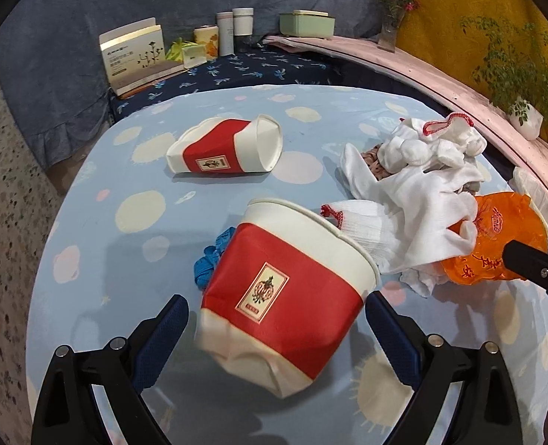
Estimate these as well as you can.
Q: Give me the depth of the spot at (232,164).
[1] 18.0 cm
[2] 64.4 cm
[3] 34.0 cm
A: [1] 18.0 cm
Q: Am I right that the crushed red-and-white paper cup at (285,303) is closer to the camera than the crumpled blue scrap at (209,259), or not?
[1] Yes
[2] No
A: [1] Yes
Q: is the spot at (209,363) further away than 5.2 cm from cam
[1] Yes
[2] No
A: [1] Yes
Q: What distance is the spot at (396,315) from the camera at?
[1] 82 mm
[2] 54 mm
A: [1] 82 mm
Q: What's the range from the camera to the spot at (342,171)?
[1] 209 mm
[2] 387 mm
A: [1] 209 mm
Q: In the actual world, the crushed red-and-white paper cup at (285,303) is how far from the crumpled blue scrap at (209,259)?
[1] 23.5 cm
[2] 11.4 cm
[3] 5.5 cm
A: [3] 5.5 cm
